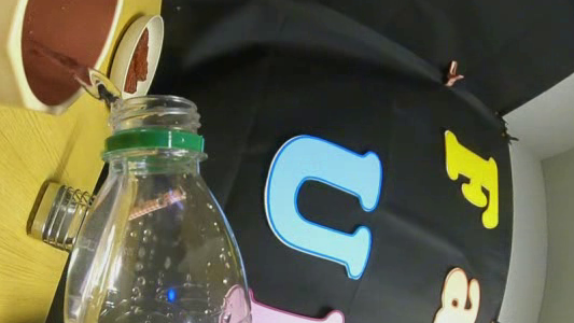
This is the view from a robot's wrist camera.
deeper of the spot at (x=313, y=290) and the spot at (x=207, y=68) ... the spot at (x=207, y=68)
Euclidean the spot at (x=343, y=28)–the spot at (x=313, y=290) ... 896 mm
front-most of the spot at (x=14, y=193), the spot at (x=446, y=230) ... the spot at (x=14, y=193)
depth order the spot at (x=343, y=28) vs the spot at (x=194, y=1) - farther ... the spot at (x=343, y=28)
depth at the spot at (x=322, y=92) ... 952 mm
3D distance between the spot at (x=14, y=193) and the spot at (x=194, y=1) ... 865 mm
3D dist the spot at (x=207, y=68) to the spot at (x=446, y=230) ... 834 mm
